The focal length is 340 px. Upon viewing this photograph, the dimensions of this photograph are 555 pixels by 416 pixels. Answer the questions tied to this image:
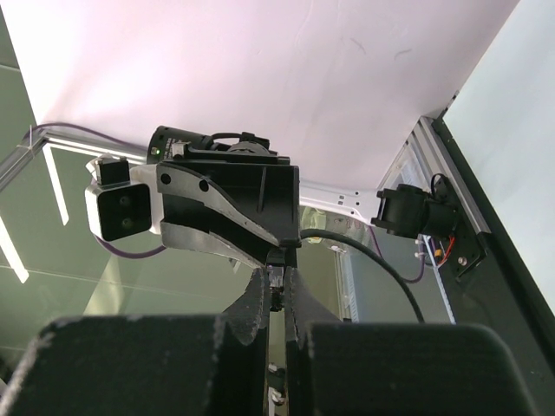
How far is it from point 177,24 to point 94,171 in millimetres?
531

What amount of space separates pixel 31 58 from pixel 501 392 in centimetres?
97.1

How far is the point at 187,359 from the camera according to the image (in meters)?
0.032

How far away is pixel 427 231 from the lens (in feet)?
1.946

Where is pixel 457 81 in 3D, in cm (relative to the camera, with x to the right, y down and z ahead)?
(37.0, -27.2, 70.8)

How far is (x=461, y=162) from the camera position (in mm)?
634

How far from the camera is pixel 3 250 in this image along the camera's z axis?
1020 millimetres

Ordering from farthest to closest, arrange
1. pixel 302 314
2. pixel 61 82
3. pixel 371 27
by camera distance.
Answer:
pixel 61 82 > pixel 371 27 > pixel 302 314

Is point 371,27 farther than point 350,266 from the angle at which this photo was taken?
No

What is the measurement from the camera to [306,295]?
0.328 feet

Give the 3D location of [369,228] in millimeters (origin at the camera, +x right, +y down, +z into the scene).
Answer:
(242, 50, 931)

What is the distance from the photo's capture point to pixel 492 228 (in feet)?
1.712

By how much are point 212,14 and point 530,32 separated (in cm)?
55.1

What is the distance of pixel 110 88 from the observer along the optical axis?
77.4 cm

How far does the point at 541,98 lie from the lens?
48.2cm

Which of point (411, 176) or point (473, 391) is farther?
point (411, 176)

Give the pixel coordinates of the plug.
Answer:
(279, 288)

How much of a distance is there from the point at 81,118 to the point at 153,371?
0.972 meters
